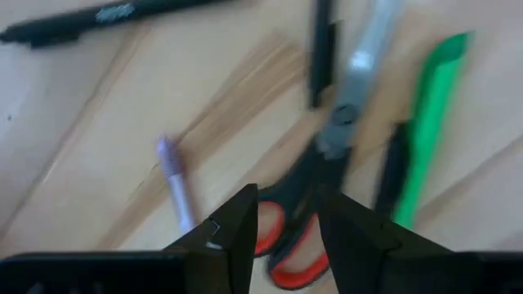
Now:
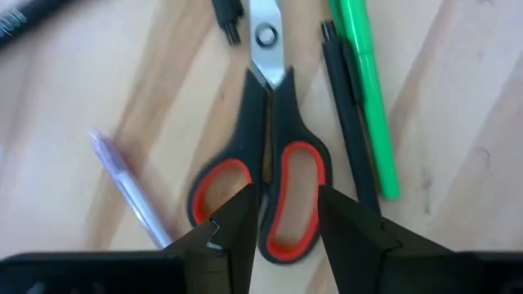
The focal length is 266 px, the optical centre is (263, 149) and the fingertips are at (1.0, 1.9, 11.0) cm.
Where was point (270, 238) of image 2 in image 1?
[280, 268]
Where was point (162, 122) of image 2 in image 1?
[222, 144]
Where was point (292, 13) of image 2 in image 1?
[375, 100]
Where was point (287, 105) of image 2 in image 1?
[333, 176]
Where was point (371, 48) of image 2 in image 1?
[428, 161]
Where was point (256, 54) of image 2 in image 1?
[327, 126]
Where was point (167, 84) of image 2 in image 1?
[241, 110]
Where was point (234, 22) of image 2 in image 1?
[319, 90]
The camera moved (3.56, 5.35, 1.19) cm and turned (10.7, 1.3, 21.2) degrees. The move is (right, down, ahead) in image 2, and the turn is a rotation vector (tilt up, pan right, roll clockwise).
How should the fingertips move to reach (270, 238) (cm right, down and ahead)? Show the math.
In image 1: (280, 268)
Lens distortion: small
Without the rotation = (280, 268) rotated by (-10.7, -1.3, -21.2) degrees = (331, 317)
Shift in y = 317 - 238 = 79 px
Pixels from centre = 317 - 149 = 168 px
Depth = (focal length * move down - pixels from centre * move ahead) / shift = (266 * 5.35 - 168 * 1.19) / 79 = (1423.1 - 199.92) / 79 = 1223.18 / 79 = 15.5 cm
Right of the camera = (x - centre x) * depth / focal length = (270 - 263) * 15.5 / 266 = 0.4 cm
Down from the camera = (y - centre y) * depth / focal length = (238 - 149) * 15.5 / 266 = 5.2 cm
Offset = (right, down, depth) - fingertips = (0.4, 5.2, 15.5) - (1.0, 1.9, 11.0) = (-0.6, 3.3, 4.5) cm
Between the fingers? no
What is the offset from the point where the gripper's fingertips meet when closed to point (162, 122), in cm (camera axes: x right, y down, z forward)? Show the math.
In image 1: (222, 144)
Lens distortion: small
Without the rotation = (222, 144) rotated by (-10.7, -1.3, -21.2) degrees = (225, 210)
Shift in y = 210 - 122 = 88 px
Pixels from centre = 210 - 149 = 61 px
Depth = (focal length * move down - pixels from centre * move ahead) / shift = (266 * 5.35 - 61 * 1.19) / 88 = (1423.1 - 72.59) / 88 = 1350.51 / 88 = 15.3 cm
Right of the camera = (x - centre x) * depth / focal length = (162 - 263) * 15.3 / 266 = -5.8 cm
Down from the camera = (y - centre y) * depth / focal length = (122 - 149) * 15.3 / 266 = -1.6 cm
Offset = (right, down, depth) - fingertips = (-5.8, -1.6, 15.3) - (1.0, 1.9, 11.0) = (-6.8, -3.5, 4.3) cm
Between the fingers? no
